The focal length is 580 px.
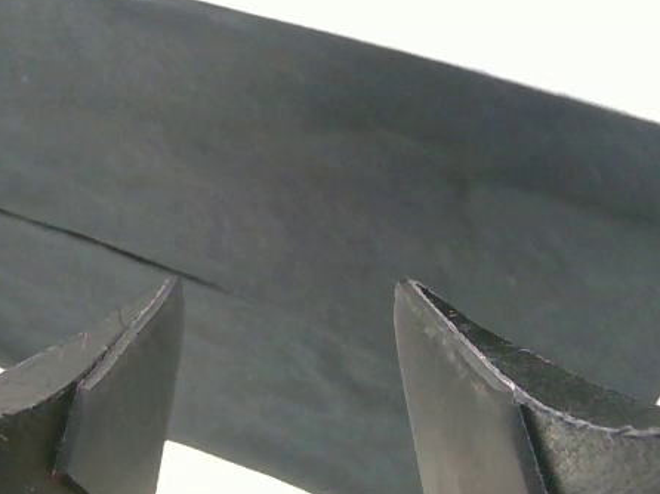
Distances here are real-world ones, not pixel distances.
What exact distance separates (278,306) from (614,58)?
0.150 metres

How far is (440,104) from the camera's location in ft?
0.566

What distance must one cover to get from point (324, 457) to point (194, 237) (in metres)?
0.134

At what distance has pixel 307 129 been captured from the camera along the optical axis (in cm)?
19.0

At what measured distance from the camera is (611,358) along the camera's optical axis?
0.206 metres

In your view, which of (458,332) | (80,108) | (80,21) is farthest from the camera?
(80,108)

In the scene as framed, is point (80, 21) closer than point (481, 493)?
No

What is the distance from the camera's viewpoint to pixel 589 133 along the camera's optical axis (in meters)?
0.165

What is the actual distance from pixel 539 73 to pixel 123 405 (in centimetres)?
13.4

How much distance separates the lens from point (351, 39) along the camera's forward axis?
16.9cm

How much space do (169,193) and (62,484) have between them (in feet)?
0.535

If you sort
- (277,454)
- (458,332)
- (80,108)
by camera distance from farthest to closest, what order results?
(277,454) > (80,108) > (458,332)

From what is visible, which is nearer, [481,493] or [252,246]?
[481,493]

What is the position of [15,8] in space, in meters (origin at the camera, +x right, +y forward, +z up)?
(-0.112, 0.196, 0.085)

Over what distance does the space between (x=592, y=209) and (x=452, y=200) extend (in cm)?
4.1

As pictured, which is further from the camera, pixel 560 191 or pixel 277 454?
pixel 277 454

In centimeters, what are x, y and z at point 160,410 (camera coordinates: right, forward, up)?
(-3.6, 12.4, -3.5)

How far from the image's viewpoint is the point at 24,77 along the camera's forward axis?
0.213 meters

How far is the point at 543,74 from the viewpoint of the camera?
0.160 meters

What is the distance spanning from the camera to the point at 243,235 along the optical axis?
0.224 m

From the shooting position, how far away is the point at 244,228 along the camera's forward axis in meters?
0.222

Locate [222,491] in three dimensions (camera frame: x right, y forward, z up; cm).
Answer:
(-6.5, 35.0, -14.7)

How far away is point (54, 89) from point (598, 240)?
0.198 m
